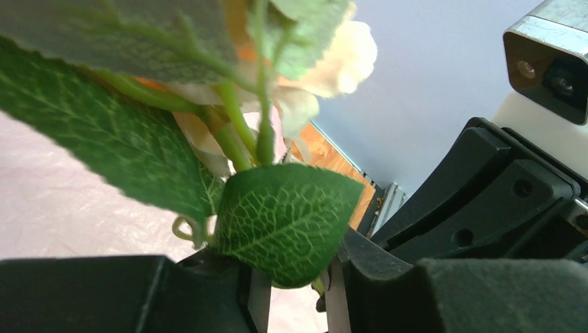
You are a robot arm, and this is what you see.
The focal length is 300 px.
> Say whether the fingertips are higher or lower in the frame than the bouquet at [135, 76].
lower
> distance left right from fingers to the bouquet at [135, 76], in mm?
42 mm left
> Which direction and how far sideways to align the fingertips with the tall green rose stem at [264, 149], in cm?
1.0 cm left
